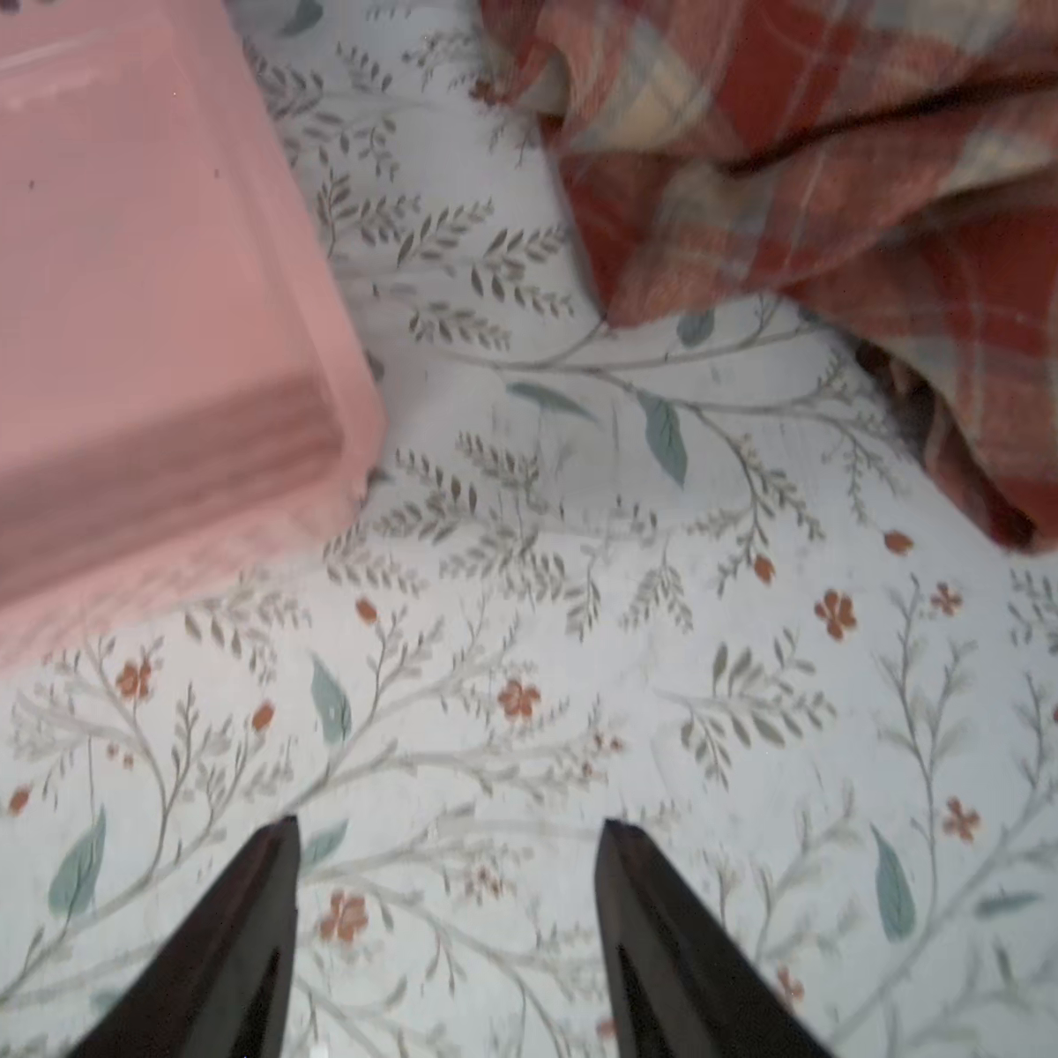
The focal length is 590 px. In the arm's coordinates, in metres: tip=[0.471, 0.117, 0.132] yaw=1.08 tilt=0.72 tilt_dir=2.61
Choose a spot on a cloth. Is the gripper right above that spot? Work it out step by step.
Cloth: at (813, 170)
Spot straight below the gripper: (449, 763)
Gap right in the image ≈ 0.129 m
Gap up in the image ≈ 0.195 m
Image right, in the arm's axes = (cos(yaw), sin(yaw)) = (cos(1.08), sin(1.08)) = (0.471, 0.882)
Image up, in the arm's axes = (-sin(yaw), cos(yaw)) = (-0.882, 0.471)
Move = gap right * image right + gap up * image up = 0.129 * (0.471, 0.882) + 0.195 * (-0.882, 0.471) = (-0.111, 0.206) m
New position = tip + move = (0.471, 0.117) + (-0.111, 0.206) = (0.360, 0.323) m
Length of the move = sqrt((-0.111)^2 + 0.206^2) = 0.234 m
Lined up (within 0.02 m)? 0.234 >= 0.02, so no
